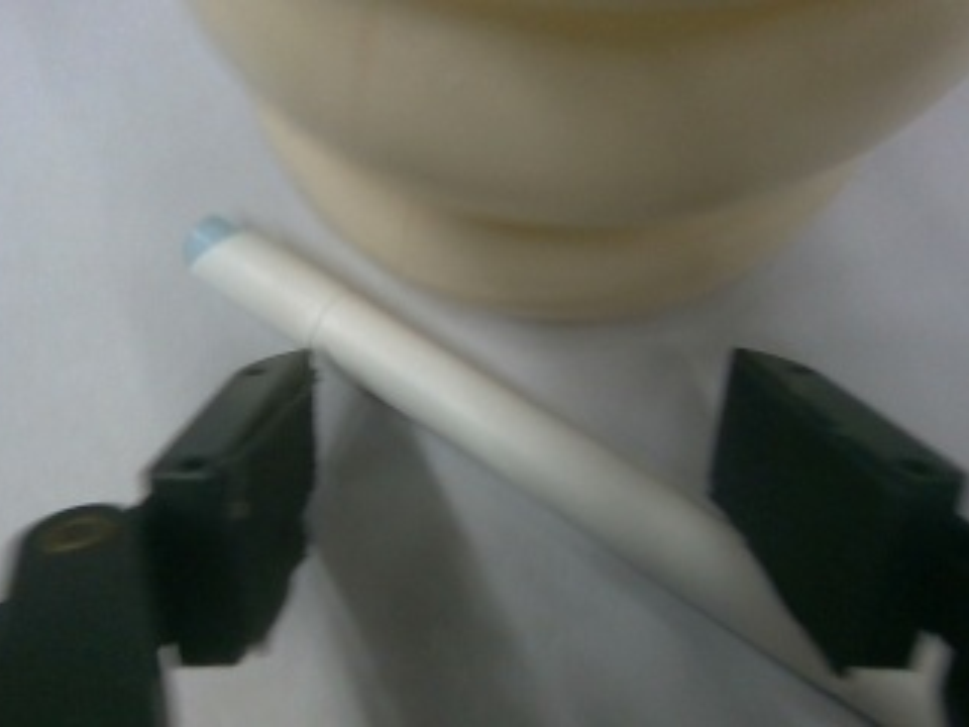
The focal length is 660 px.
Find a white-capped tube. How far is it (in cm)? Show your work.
Pixel: (613, 501)
Opposite edges: (547, 505), (591, 439)
Span in pixels = sqrt((591 - 547)^2 + (505 - 439)^2) = 79 px
Physical span ≈ 1.2 cm
Distance = focal length * physical span / span in pixels = 660 * 1.2 / 79 = 10.0 cm
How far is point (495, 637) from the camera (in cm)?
10.1
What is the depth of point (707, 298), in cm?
11.2
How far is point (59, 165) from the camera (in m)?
0.126
